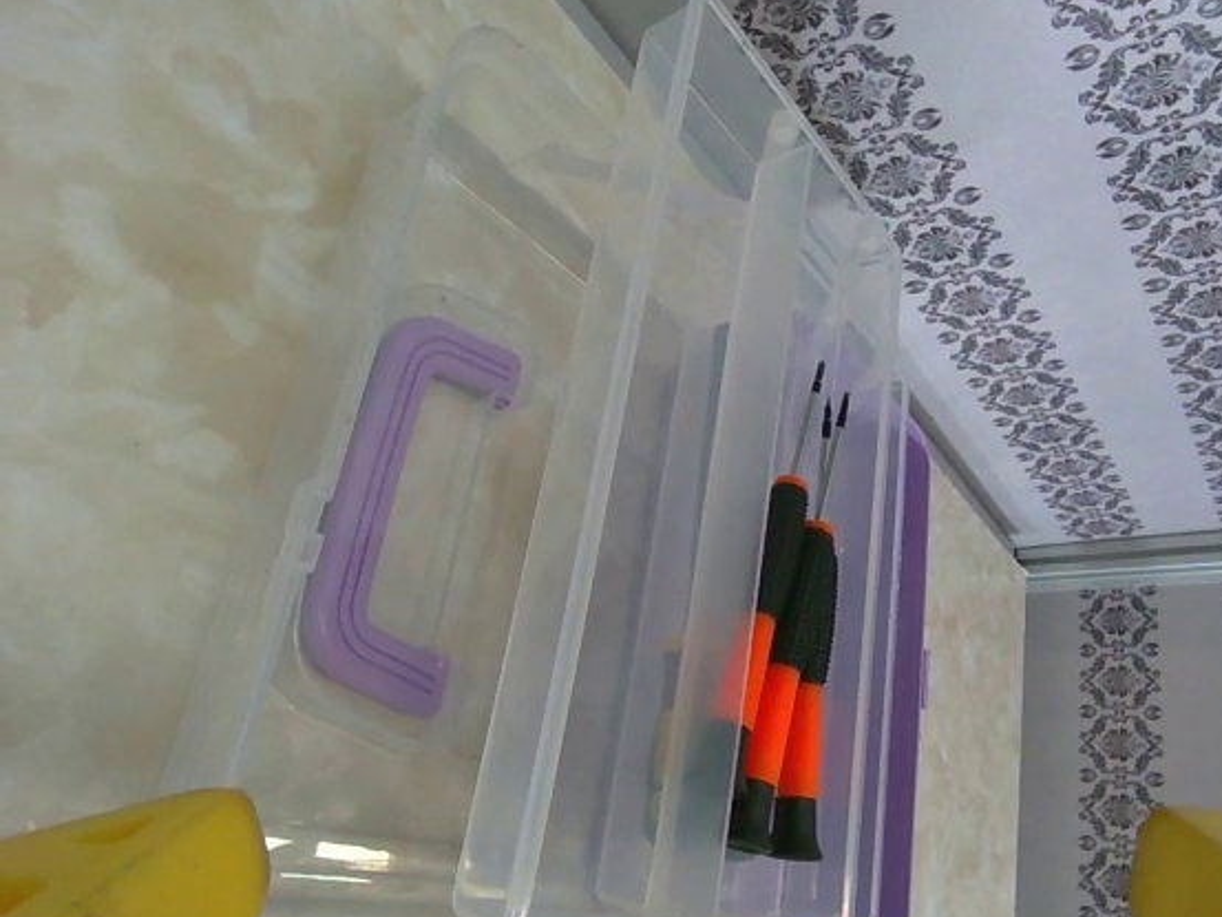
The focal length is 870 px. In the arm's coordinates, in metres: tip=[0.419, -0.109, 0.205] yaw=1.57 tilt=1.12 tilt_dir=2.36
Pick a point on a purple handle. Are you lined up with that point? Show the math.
Purple handle: at (370, 661)
Spot straight below the gripper: (28, 780)
Error right in the picture ≈ 0.081 m
Error up in the picture ≈ 0.032 m
Picture right, in the arm's axes = (cos(yaw), sin(yaw)) = (cos(1.57), sin(1.57)) = (0.001, 1.000)
Picture up, in the arm's axes = (-sin(yaw), cos(yaw)) = (-1.000, 0.001)
Move = error right * picture right + error up * picture up = 0.081 * (0.001, 1.000) + 0.032 * (-1.000, 0.001) = (-0.032, 0.081) m
Goal = tip + move = (0.419, -0.109) + (-0.032, 0.081) = (0.387, -0.028) m
Distance to move = sqrt((-0.032)^2 + 0.081^2) = 0.087 m
Lined up (within 0.02 m)? 0.087 >= 0.02, so no
